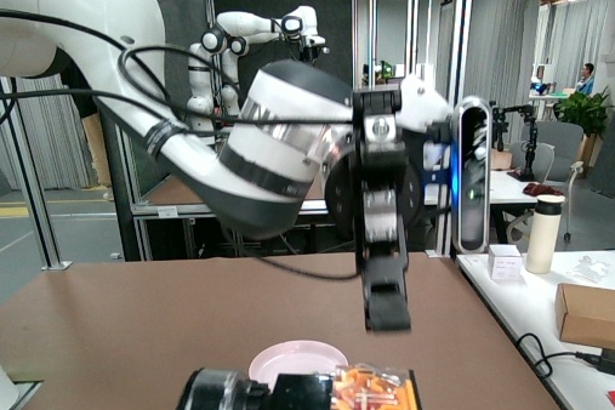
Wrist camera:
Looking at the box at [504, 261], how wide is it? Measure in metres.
0.089 m

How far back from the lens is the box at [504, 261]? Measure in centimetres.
129.9 cm

